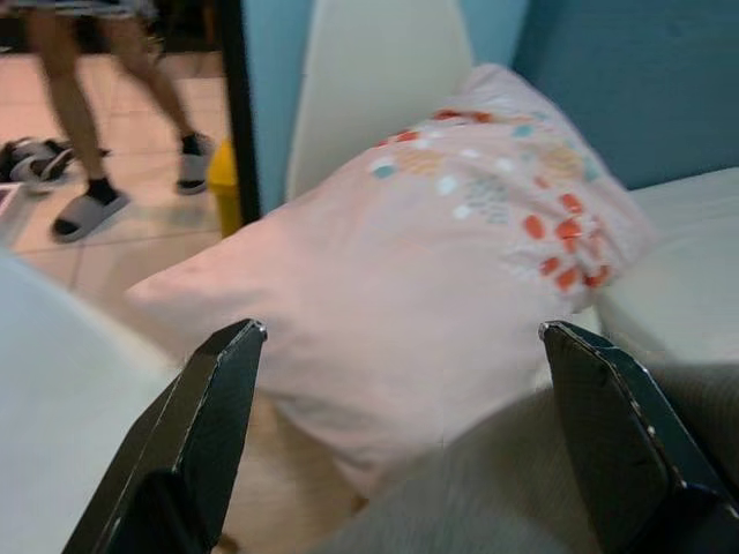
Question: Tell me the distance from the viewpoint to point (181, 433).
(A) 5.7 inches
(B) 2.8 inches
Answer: (B)

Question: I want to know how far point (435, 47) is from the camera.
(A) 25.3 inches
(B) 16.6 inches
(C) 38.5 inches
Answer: (A)

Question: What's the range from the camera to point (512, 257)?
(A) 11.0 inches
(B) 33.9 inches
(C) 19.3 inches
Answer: (C)

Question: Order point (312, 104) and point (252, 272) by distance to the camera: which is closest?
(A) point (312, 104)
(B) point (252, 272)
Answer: (B)

